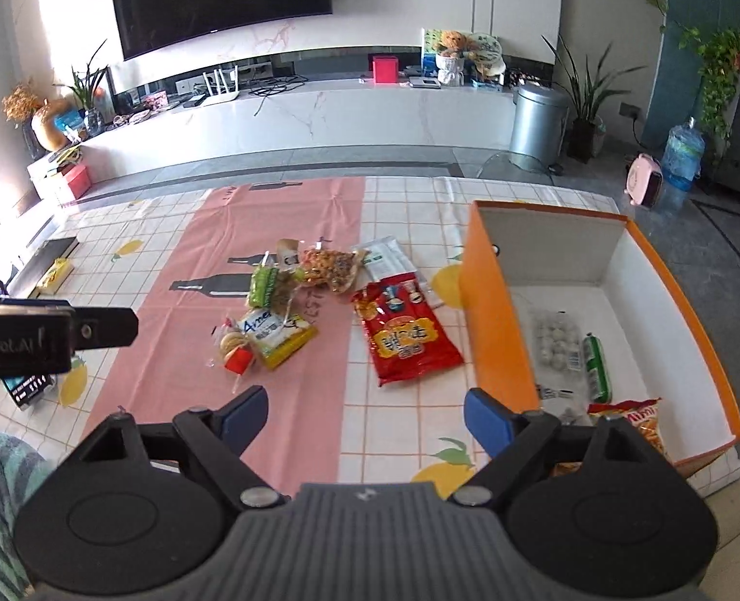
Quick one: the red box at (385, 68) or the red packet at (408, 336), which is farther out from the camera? red box
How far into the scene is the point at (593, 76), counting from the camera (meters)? 1.435
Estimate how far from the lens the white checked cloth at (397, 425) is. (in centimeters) 32.1
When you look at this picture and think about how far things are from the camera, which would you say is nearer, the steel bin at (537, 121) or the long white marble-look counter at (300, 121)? steel bin
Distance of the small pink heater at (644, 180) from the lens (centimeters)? 126.9
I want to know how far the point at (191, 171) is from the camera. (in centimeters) 165.1
